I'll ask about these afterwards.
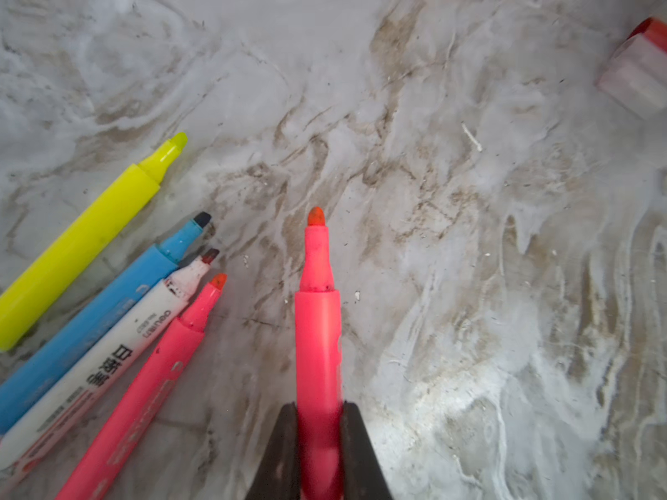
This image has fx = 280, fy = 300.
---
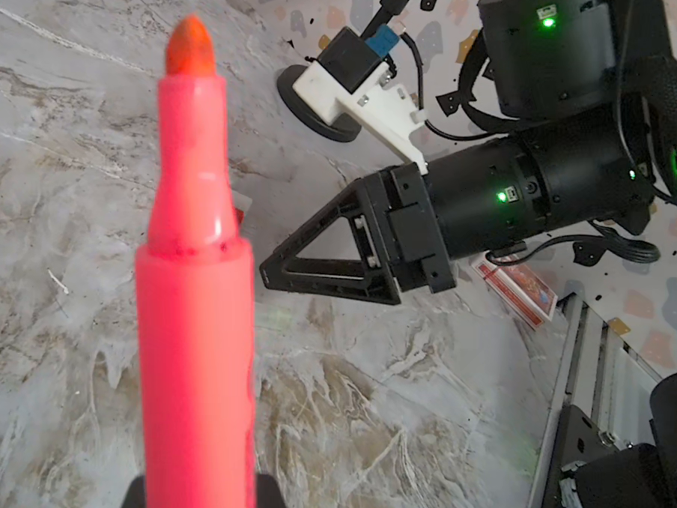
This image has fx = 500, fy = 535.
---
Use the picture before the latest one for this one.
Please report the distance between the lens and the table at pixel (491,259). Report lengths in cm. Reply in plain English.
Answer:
I'd say 15.7 centimeters.
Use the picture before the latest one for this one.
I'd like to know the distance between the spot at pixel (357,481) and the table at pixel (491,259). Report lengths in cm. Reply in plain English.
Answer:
My estimate is 13.3 centimeters.
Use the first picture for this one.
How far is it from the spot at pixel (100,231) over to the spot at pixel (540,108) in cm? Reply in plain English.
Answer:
Just about 24.8 centimeters.
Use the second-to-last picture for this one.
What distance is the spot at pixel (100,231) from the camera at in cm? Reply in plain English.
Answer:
About 12.4 centimeters.
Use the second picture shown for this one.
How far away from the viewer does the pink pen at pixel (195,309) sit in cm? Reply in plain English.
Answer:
About 5.7 centimeters.
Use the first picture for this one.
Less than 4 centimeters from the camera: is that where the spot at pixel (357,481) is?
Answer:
No.
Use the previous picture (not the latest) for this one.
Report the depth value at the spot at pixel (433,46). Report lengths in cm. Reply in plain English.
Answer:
Estimated at 17.6 centimeters.
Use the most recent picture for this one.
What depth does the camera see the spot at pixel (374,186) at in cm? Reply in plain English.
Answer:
That's 28.5 centimeters.
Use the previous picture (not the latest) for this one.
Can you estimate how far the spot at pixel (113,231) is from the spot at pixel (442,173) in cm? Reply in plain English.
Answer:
My estimate is 17.0 centimeters.
